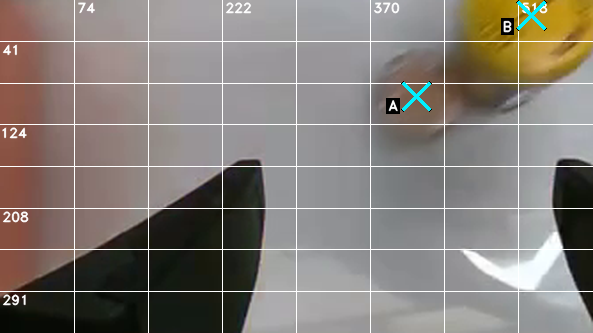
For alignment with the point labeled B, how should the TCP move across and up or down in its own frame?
4.7 centimetres to the right / 1.0 centimetres up.

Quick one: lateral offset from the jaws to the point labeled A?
1.4 centimetres to the right.

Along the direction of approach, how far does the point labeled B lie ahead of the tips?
About 9.5 centimetres.

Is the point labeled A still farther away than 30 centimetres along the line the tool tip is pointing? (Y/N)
N.

